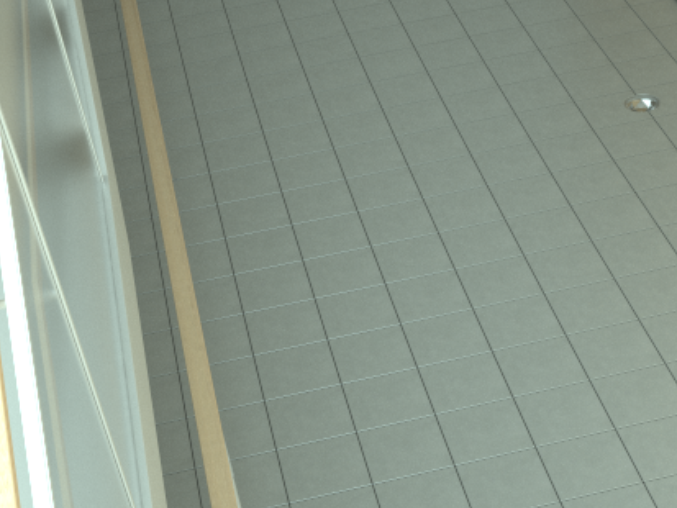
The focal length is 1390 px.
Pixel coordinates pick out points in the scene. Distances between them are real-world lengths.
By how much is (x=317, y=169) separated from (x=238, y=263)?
0.86m

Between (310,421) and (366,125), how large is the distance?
2.41m

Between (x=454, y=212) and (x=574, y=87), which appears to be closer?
(x=454, y=212)

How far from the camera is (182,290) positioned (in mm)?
4938

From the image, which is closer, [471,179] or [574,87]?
[471,179]

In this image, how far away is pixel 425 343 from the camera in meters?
5.94

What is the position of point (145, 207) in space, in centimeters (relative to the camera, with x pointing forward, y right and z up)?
(718, -95, 21)

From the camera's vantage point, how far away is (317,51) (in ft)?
27.6

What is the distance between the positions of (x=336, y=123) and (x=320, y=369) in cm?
211

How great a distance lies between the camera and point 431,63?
8104mm

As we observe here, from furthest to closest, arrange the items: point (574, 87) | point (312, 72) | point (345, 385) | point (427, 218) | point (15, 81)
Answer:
1. point (312, 72)
2. point (574, 87)
3. point (427, 218)
4. point (345, 385)
5. point (15, 81)

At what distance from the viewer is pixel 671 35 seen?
803cm

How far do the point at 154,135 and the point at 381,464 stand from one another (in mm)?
1652

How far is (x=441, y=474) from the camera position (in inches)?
206

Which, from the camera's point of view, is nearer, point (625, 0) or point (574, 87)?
point (574, 87)

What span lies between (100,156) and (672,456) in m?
2.41

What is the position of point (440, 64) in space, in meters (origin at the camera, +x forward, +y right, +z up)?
(8.07, 0.58, 1.03)

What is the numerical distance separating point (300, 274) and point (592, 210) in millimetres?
1404

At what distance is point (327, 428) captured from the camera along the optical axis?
5.55 metres

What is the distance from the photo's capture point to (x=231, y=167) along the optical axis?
7.40 metres

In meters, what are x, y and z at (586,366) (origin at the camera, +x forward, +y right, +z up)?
(5.66, 1.01, -0.45)

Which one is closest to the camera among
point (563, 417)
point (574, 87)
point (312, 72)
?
point (563, 417)

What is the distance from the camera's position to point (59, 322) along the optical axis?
2275 mm
